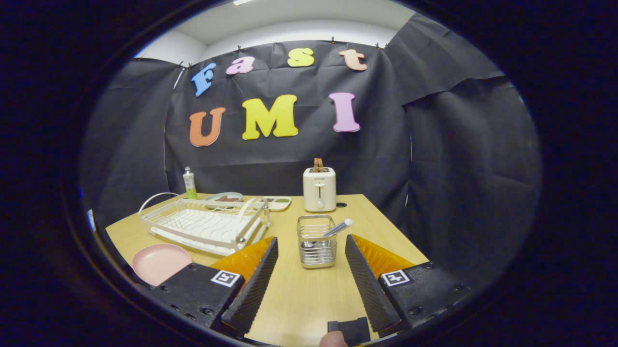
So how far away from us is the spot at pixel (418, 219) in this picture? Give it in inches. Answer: 28.2 inches
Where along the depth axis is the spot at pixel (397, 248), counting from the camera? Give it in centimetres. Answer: 27.5 centimetres
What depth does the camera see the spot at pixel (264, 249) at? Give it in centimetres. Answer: 11.6 centimetres
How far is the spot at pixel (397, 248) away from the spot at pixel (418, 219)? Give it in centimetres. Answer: 61.8 centimetres
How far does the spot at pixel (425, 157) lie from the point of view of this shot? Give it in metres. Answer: 0.667 metres
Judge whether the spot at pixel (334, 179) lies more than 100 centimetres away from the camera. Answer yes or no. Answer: no
